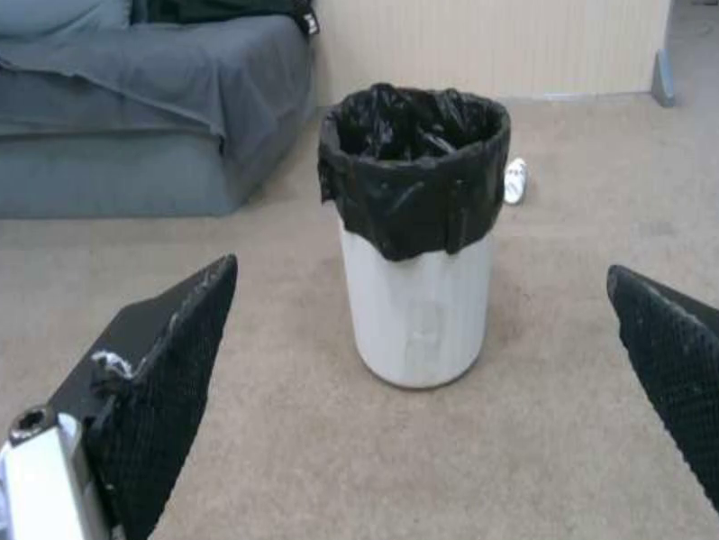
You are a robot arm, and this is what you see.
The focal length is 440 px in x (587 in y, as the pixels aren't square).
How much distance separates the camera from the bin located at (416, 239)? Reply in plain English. Close to 0.495 metres.
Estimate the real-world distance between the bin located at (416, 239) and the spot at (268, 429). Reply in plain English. Best guess: 0.267 metres.
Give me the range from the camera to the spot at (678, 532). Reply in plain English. Around 0.428 metres.
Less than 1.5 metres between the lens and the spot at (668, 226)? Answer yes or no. yes
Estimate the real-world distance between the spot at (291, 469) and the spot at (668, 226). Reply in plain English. Best guess: 0.793 metres.
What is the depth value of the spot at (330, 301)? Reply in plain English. It's 0.775 metres away.
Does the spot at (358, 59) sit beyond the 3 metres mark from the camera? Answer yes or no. no
